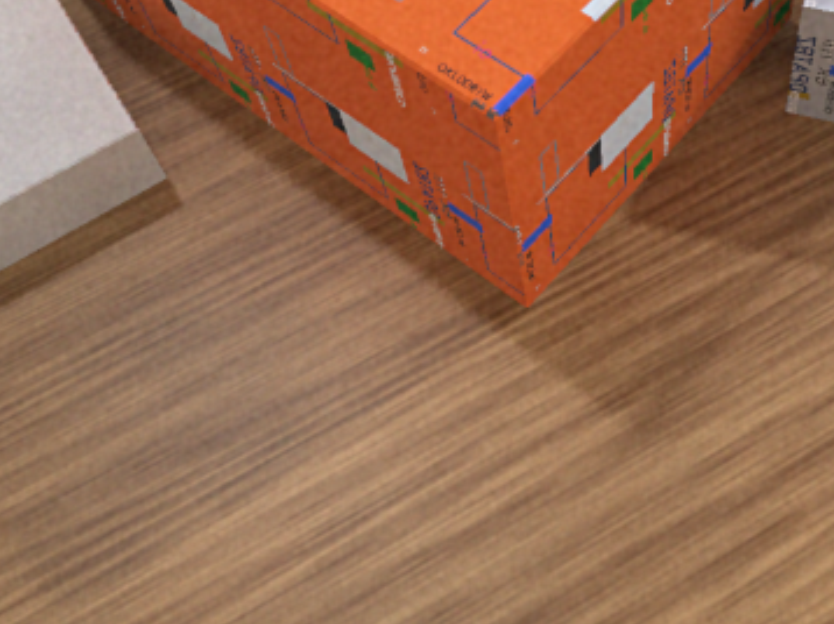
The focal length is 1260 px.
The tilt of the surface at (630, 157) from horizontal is 90 deg.
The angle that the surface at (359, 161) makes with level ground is 90 deg.
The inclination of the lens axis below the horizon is 61 deg.
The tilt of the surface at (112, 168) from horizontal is 90 deg.
